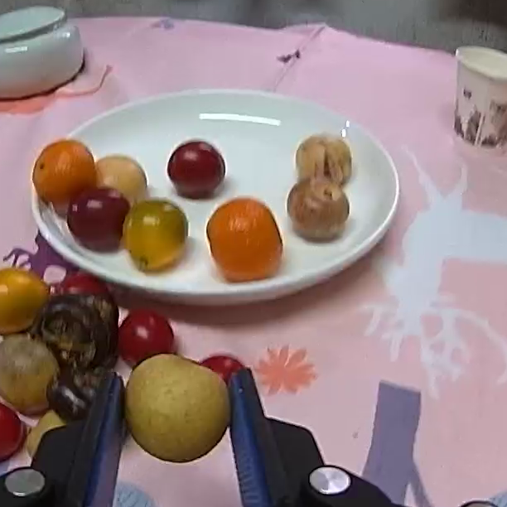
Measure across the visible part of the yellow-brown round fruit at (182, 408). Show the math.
Physical span ≈ 2.6 cm
Opposite edges: (178, 462), (186, 358)
Apparent span = √((186 − 178)² + (462 − 358)²) = 104 px
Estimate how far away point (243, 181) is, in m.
0.382
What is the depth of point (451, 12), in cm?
86.7
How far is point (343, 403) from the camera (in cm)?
23.9
